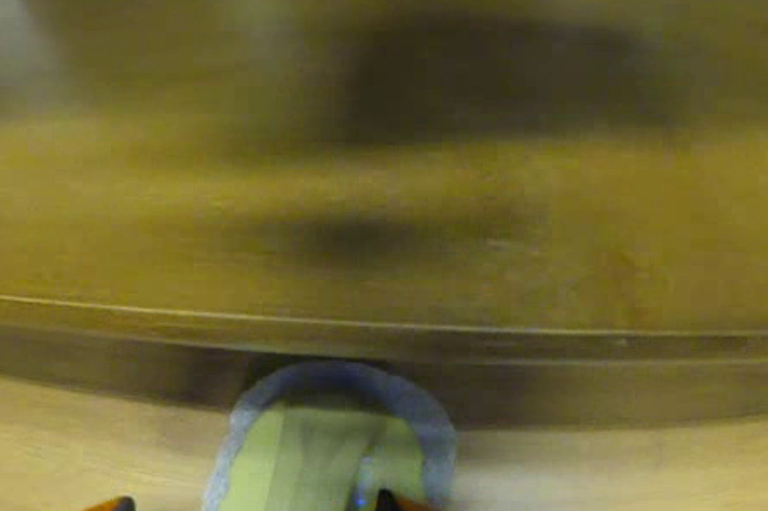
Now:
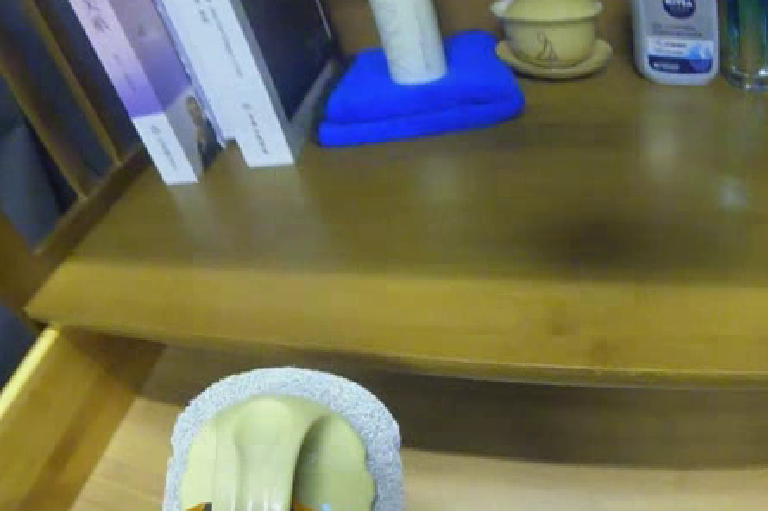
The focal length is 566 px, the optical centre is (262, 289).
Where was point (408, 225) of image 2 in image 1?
[147, 30]
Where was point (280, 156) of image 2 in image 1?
out of view
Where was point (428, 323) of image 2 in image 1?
[157, 214]
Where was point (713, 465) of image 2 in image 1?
[689, 418]
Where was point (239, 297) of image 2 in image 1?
out of view
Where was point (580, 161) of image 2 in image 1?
out of view
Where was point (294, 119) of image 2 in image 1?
out of view
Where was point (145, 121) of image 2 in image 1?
out of view
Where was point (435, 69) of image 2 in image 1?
out of view
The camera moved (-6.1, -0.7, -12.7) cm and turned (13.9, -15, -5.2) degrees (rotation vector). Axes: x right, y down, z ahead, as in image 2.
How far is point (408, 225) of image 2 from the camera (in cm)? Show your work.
Same point in image 1: (147, 30)
Lens distortion: too large to triangulate
Depth by eye ~ 28.0 cm
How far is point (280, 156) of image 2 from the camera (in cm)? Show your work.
Same point in image 1: out of view, so can't triangulate
Depth by eye ~ 35.8 cm
